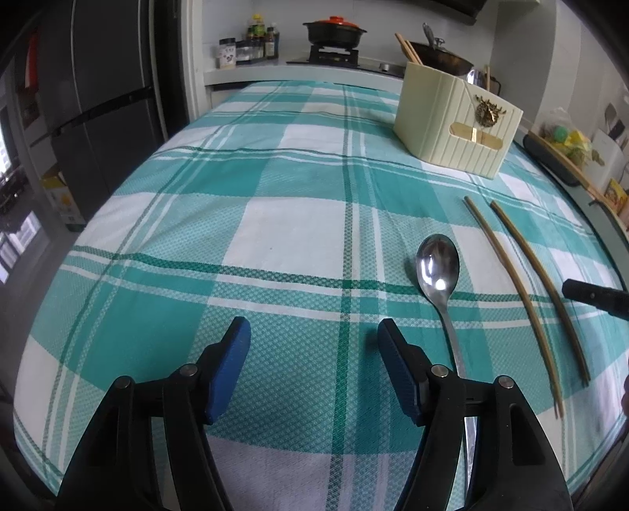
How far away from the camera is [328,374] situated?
10.9cm

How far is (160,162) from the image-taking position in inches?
9.19

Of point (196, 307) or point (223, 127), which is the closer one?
point (196, 307)

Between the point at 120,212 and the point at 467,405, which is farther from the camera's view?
the point at 120,212

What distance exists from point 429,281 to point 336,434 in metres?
0.102

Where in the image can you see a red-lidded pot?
(334, 29)

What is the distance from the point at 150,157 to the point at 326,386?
0.325 meters

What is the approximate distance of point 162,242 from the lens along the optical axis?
156 mm

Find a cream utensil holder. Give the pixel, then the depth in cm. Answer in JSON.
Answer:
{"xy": [456, 117], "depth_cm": 21.6}

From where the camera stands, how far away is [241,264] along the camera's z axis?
149mm

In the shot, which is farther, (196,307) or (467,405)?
(196,307)

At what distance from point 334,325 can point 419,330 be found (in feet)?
0.164

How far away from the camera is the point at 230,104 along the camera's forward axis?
1.327 ft

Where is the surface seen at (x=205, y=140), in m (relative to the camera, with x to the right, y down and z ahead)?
(-0.141, -0.157, 0.269)

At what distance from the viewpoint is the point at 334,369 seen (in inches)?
4.36

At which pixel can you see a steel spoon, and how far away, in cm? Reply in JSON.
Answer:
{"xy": [438, 271], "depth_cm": 13.8}

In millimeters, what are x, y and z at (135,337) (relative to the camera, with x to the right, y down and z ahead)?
(-103, 45, 108)

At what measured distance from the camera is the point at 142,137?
2.061ft

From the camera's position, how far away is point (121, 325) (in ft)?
0.364

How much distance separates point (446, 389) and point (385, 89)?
2.486 feet

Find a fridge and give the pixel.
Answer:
(98, 98)
